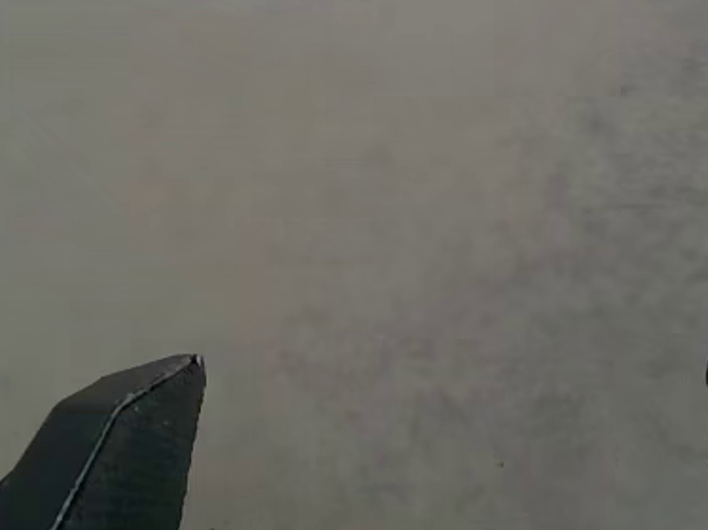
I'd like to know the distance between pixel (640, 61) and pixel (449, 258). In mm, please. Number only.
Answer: 123
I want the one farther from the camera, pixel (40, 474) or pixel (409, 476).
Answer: pixel (409, 476)
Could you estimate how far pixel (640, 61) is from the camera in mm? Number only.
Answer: 263
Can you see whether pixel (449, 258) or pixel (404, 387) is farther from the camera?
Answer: pixel (449, 258)
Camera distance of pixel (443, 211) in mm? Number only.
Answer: 209
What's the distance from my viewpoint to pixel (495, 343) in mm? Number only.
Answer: 174
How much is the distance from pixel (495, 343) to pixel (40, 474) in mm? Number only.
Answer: 124
